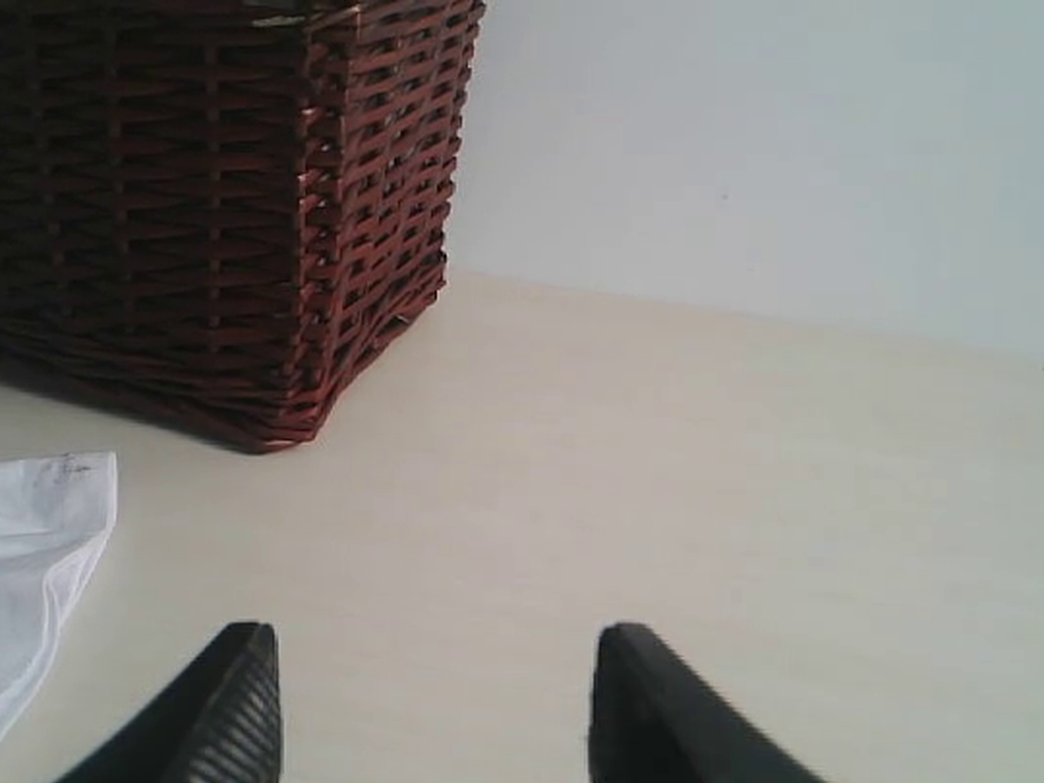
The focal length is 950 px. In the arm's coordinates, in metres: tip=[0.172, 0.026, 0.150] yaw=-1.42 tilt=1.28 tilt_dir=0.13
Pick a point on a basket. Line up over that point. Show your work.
Basket: at (163, 211)
Where the gripper would land: below the picture
Error right in the picture ≈ -0.107 m
Error up in the picture ≈ 0.309 m
Picture right, in the arm's axes = (cos(yaw), sin(yaw)) = (cos(-1.42), sin(-1.42)) = (0.150, -0.989)
Picture up, in the arm's axes = (-sin(yaw), cos(yaw)) = (0.989, 0.150)
Move = error right × picture right + error up × picture up = -0.107 × (0.150, -0.989) + 0.309 × (0.989, 0.150) = (0.290, 0.152) m
Target = tip + move = (0.172, 0.026) + (0.290, 0.152) = (0.462, 0.178) m
Distance to move = √(0.290² + 0.152²) = 0.327 m
Already lined up (within 0.02 m)? 0.327 ≥ 0.02, so no
